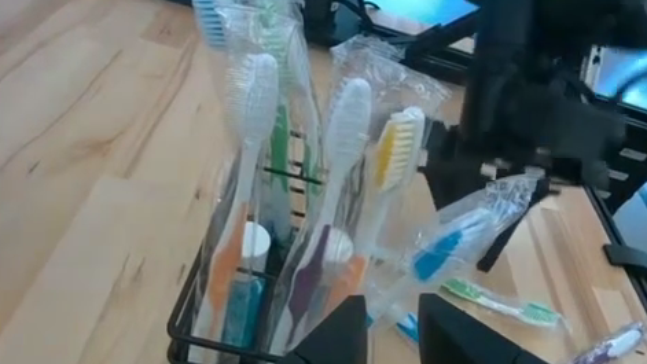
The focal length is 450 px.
1. Relative to my gripper, is the holder @ (250, 305) on the left or the right?
left
2. how far is the holder @ (250, 305) in front of gripper along the direction its pointing
A rough figure will do. Don't use digits.
nine centimetres
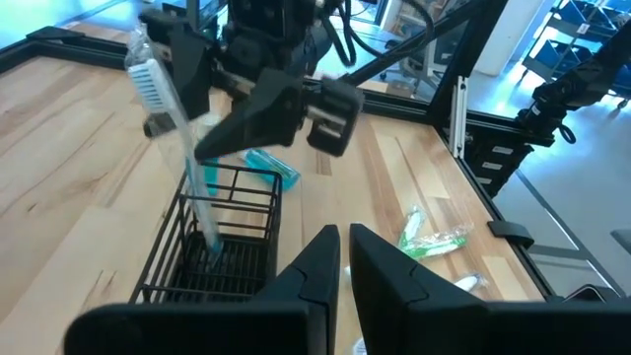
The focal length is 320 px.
3. Relative to my gripper, is the wrapped toothbrush @ (181, 121) on the left or the right?
left
4. how far is the wrapped toothbrush @ (181, 121) in front of gripper along the direction its pointing
A rough figure will do. Don't use digits.
nine centimetres
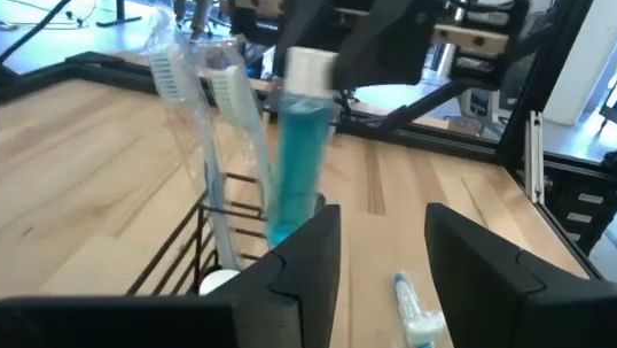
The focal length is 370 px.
5. Relative to my gripper, is the teal tube @ (296, 161) on the left or the right?
left
6. how far is the teal tube @ (296, 161) in front of gripper along the direction its pointing
A rough figure will do. Don't use digits.
seven centimetres
